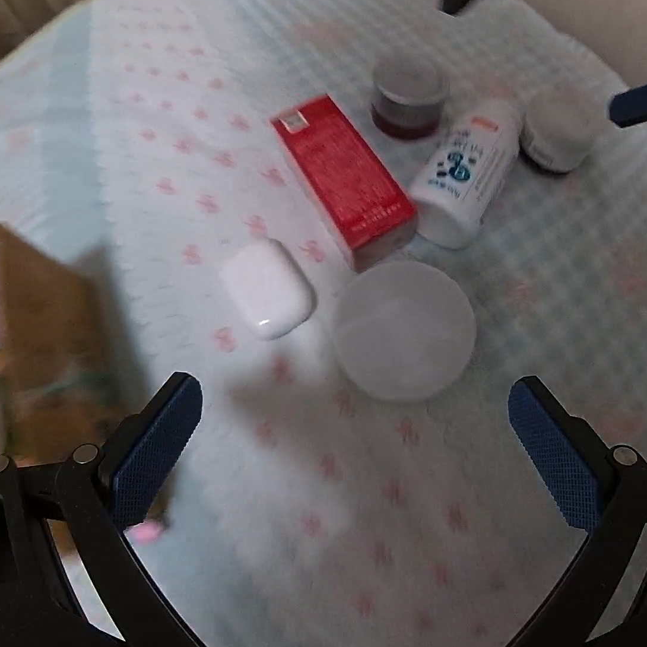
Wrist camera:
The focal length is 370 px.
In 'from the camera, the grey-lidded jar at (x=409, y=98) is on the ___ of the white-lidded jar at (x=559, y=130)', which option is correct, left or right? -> left
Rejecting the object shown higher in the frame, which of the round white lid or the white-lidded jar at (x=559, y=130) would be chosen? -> the round white lid
